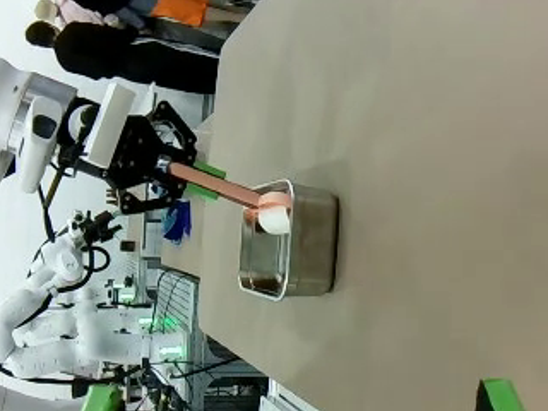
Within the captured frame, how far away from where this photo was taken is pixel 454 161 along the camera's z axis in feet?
1.495

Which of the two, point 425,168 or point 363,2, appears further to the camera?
point 363,2

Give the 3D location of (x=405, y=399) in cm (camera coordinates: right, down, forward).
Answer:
(10.6, 15.8, 48.2)

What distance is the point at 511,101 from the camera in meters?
0.399

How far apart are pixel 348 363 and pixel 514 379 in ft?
0.782

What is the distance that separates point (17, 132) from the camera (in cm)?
58.7

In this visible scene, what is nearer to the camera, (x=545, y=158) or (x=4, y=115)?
(x=545, y=158)

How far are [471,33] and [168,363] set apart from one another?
1935 mm

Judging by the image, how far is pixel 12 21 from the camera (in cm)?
535.8

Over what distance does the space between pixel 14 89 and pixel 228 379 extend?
173.7 centimetres

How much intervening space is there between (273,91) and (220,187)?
10.74 inches

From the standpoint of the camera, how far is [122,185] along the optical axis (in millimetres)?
640

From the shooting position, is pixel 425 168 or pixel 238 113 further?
pixel 238 113

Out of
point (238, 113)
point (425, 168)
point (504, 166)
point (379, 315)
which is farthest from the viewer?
point (238, 113)

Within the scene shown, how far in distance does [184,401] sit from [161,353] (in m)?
0.192

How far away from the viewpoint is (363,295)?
0.575 meters

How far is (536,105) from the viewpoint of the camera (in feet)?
1.226

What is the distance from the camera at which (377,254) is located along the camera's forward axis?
0.559 meters

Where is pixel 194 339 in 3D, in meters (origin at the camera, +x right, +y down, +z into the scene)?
(-0.285, 0.473, 2.160)

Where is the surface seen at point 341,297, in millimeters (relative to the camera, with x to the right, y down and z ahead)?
(68, 92, 618)

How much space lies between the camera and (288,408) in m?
1.105

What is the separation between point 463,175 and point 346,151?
0.691ft

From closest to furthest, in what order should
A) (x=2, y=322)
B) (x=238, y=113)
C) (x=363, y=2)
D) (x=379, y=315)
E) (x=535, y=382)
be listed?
(x=535, y=382) → (x=379, y=315) → (x=363, y=2) → (x=238, y=113) → (x=2, y=322)
